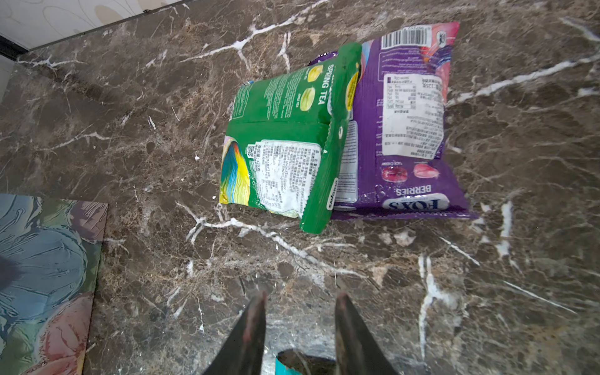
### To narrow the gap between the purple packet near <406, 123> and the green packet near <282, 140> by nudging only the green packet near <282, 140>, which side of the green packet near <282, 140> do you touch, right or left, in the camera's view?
left

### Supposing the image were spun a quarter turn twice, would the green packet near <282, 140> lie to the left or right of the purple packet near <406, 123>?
right

